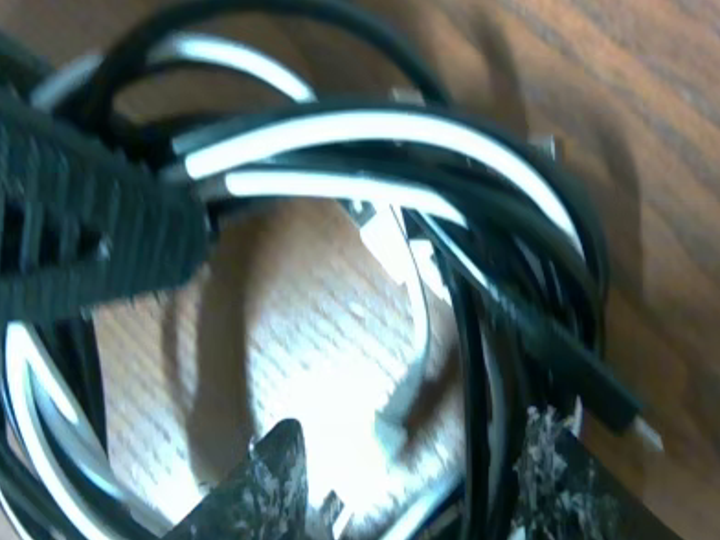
The range from the camera to the point at (125, 324) is 0.156 m.
The range from the camera to the point at (419, 179) is 0.098 m.
The range from the camera to the point at (173, 236) is 0.097 m.
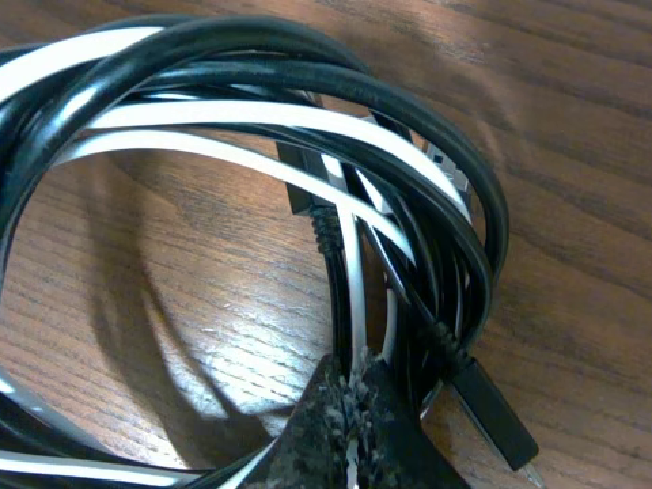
The range from the camera to the point at (38, 412) is 0.092 m.
The range from the camera to the point at (552, 40) is 0.109 m.
The range from the camera to the point at (200, 338) is 0.121 m.
